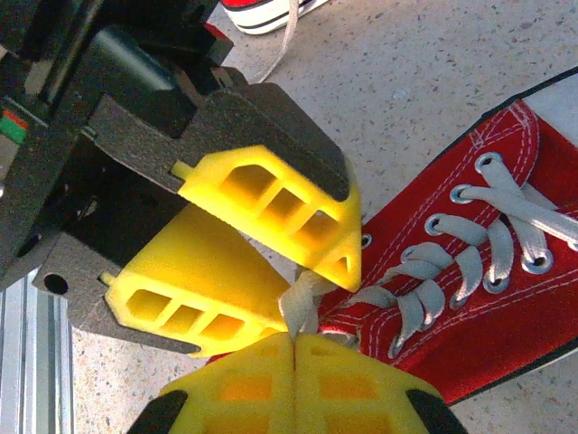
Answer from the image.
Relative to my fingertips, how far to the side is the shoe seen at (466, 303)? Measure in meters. 0.061 meters right.
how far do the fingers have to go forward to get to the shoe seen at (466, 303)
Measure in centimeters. 3.0 centimeters.
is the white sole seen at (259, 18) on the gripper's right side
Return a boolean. False
